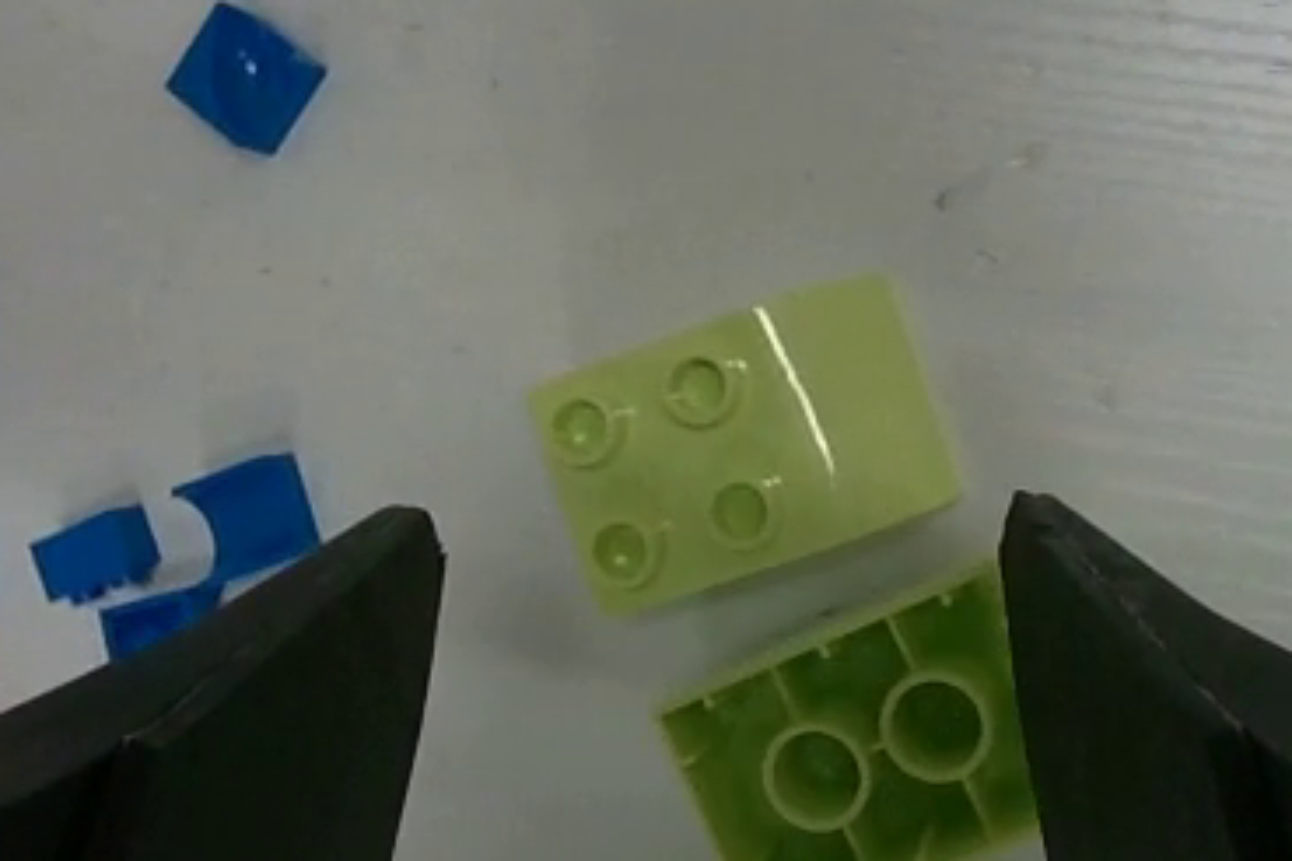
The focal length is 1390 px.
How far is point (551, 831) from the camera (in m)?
0.20
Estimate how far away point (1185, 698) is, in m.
0.09
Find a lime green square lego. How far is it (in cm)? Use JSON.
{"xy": [765, 439], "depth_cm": 17.0}
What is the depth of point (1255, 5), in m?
0.18
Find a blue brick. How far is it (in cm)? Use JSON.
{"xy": [103, 554], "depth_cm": 20.8}
